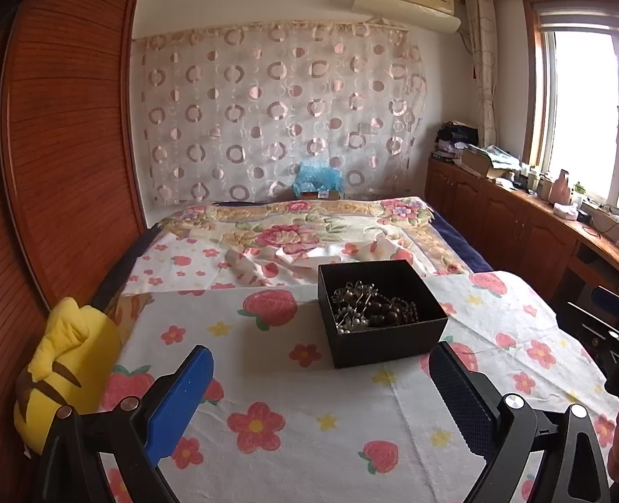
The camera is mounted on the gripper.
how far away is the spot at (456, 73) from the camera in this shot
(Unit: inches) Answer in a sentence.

The distance from the camera to the spot at (456, 73) is 66.8 in.

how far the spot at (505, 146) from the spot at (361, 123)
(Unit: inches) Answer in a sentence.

distance from the spot at (505, 146) to the spot at (361, 123) is roughly 45.8 in

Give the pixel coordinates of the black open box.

(392, 338)

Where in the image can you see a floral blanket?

(305, 231)

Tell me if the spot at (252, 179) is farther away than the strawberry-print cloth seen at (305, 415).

yes

